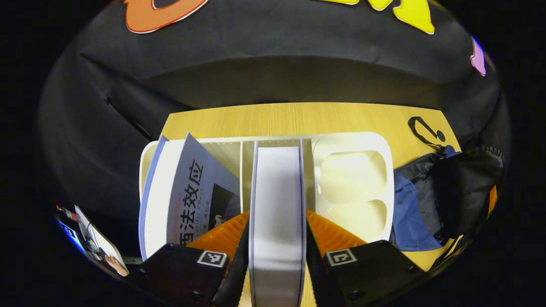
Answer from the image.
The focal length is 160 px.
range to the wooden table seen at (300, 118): 0.44 meters.
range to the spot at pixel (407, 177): 0.28 meters.
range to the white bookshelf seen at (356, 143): 0.17 meters.
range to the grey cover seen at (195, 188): 0.13 meters.
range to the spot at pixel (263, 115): 0.45 meters.
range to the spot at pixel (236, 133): 0.43 meters.
